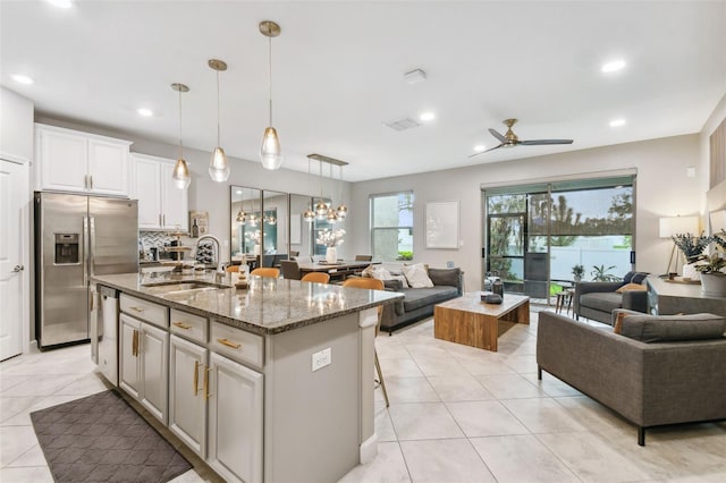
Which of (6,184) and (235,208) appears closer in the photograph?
(6,184)

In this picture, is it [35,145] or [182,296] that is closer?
[182,296]

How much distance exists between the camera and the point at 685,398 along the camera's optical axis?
6.57 ft

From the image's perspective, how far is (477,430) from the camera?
2.22m

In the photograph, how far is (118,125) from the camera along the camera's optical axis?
4.39m

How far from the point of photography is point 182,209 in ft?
17.0

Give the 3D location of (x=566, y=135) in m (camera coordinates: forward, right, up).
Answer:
(4.88, 3.05, 1.59)

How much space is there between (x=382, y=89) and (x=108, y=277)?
10.6 feet

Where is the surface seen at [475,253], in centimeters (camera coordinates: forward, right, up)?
(681, 236, -25)

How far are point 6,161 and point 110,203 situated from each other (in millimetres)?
975

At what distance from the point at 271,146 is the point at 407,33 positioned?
4.40 feet

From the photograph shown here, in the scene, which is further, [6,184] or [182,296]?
[6,184]

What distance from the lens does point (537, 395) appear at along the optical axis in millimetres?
2697

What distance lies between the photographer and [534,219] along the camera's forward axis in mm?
6289

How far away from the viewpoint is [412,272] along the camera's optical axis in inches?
227

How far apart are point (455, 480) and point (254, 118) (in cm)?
422

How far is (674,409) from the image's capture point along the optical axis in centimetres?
200

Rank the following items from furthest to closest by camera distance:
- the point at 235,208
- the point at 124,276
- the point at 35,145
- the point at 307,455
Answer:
the point at 235,208
the point at 35,145
the point at 124,276
the point at 307,455

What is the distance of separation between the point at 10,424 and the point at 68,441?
0.60m

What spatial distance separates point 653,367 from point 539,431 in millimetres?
801

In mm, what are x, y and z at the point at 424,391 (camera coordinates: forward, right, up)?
(2771, 527, -1281)

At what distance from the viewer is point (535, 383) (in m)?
2.91

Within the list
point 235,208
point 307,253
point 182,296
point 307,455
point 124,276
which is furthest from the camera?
point 307,253
